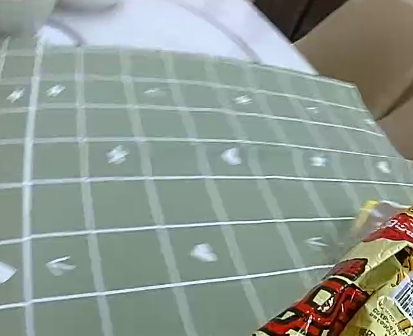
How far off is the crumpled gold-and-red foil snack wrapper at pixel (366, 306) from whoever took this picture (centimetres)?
Approx. 12.0 centimetres
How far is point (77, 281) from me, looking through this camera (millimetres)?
Approx. 226 millimetres
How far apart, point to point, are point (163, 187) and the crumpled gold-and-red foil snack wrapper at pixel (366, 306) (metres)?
Approx. 0.206 metres
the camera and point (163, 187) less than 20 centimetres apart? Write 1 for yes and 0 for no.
0
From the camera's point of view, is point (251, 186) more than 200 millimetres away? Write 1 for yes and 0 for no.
1
